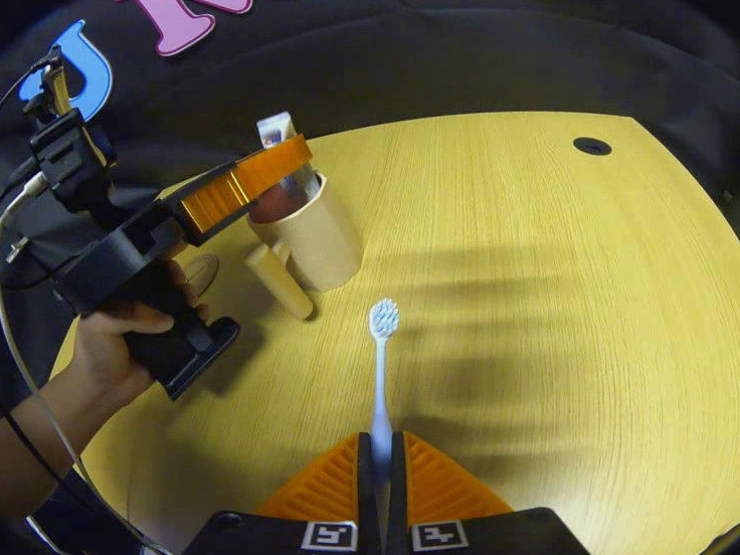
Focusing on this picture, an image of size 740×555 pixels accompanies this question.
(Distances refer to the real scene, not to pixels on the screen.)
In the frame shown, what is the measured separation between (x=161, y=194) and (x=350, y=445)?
0.902m

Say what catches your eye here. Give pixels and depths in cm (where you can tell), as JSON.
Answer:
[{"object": "toothbrush", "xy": [383, 366]}, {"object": "cup", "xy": [321, 239], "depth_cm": 27.0}]

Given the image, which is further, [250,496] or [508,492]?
[250,496]

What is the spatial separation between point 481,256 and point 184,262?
17.26 inches

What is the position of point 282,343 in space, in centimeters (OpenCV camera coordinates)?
(-8.3, 6.9, 29.0)

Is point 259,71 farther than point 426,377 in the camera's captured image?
Yes

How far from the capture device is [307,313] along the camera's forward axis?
280 mm

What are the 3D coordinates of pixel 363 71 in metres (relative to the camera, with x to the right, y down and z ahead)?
(-0.012, -0.364, 0.407)

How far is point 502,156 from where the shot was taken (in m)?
0.365

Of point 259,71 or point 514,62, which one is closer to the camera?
point 514,62

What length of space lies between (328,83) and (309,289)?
39.0 centimetres

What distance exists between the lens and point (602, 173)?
0.968 feet

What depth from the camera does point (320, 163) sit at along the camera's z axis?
505 millimetres

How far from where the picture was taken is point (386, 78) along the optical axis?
1.369ft

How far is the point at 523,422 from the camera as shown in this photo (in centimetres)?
17.7

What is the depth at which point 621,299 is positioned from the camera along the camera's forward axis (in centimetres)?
20.3

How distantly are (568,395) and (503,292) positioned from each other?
0.108 meters

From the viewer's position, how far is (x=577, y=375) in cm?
18.3
